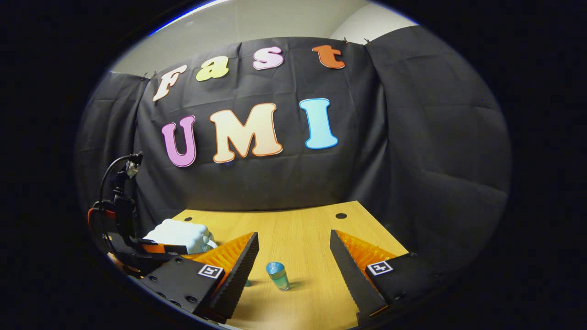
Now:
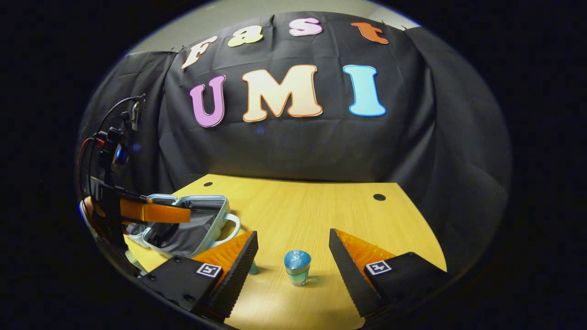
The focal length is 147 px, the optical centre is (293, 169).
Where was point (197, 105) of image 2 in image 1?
[170, 144]
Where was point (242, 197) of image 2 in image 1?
[222, 228]
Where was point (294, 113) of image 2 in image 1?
[258, 153]
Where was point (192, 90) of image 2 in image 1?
[164, 128]
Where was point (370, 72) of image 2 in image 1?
[323, 105]
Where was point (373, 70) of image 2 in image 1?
[326, 102]
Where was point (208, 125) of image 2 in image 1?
[182, 165]
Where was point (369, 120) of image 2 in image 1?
[324, 152]
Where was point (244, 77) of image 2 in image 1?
[211, 117]
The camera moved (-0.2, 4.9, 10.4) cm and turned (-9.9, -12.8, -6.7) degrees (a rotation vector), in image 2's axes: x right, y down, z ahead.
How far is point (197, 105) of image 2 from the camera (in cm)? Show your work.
Match in image 1: (170, 144)
Lens distortion: too large to triangulate
Depth ≈ 64.8 cm
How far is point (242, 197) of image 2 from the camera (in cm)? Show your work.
Match in image 1: (222, 228)
Lens distortion: too large to triangulate
Depth ≈ 60.5 cm
